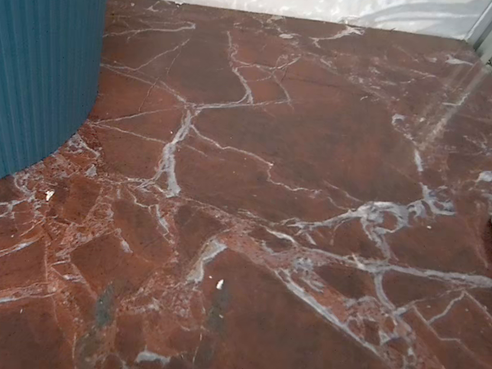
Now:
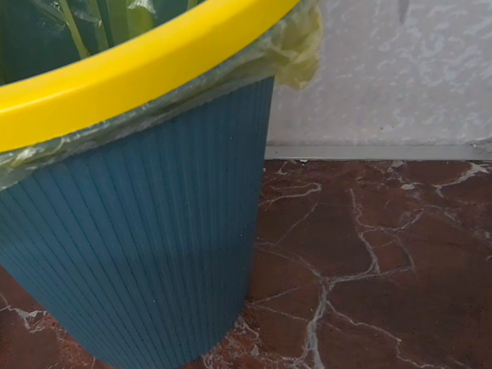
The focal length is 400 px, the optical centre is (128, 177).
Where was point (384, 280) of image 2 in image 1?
[257, 109]
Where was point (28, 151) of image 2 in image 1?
out of view
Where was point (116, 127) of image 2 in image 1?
out of view
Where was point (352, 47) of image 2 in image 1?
out of view
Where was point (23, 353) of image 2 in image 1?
out of view
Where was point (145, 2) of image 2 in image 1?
out of view
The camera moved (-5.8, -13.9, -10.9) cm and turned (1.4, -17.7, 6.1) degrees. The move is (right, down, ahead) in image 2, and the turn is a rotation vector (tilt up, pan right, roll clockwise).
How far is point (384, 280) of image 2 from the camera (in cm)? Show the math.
Match in image 1: (257, 109)
Lens distortion: small, but non-square pixels can throw off triangulation
Depth by eye: about 35.7 cm
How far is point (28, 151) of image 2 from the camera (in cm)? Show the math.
Match in image 1: out of view, so can't triangulate
Depth by eye: about 12.1 cm
